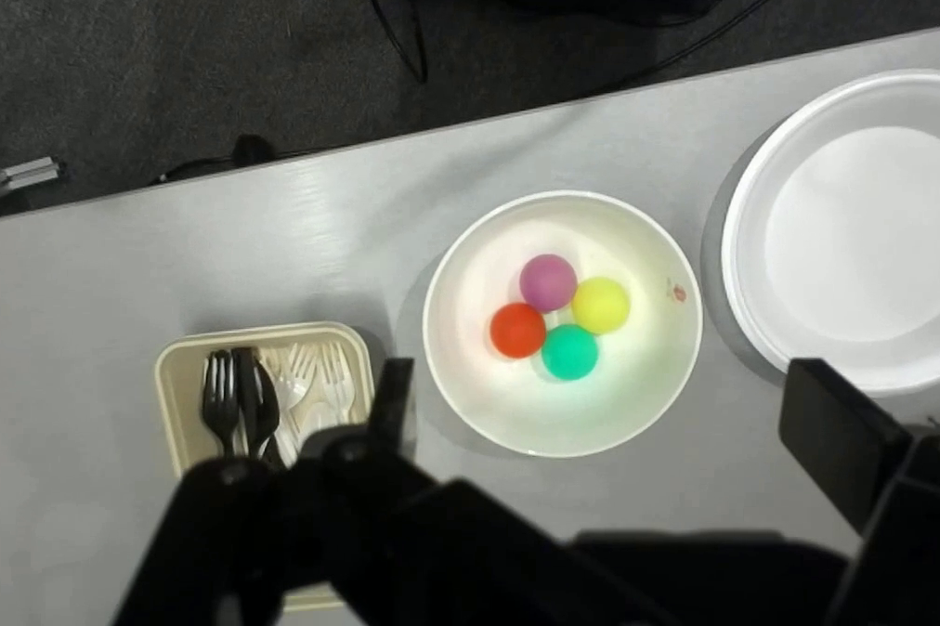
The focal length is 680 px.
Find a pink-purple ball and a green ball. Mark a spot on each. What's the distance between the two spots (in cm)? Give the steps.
Pink-purple ball: pixel (546, 276), depth ≈ 47.0 cm
Green ball: pixel (570, 345), depth ≈ 48.2 cm
Gap across the image ≈ 5.2 cm
Depth gap = 48.2 - 47.0 = 1.2 cm
Distance = sqrt(gap across the image^2 + depth gap^2) = sqrt(5.2^2 + 1.2^2) = 5.3 cm
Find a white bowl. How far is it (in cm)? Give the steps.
Pixel: (550, 418)
Edges: (423, 324), (701, 324)
Size in pixels = 701 - 423 = 278 px
True size ≈ 18.2 cm
Depth = focal length * true size / size in pixels = 680 * 18.2 / 278 = 44.5 cm
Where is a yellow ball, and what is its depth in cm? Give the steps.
Pixel: (599, 299)
Edges: (571, 305), (629, 305)
Size in pixels = 629 - 571 = 58 px
True size ≈ 3.9 cm
Depth = focal length * true size / size in pixels = 680 * 3.9 / 58 = 45.7 cm
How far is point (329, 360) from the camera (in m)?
0.520
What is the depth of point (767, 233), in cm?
49.1
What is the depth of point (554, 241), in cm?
48.6
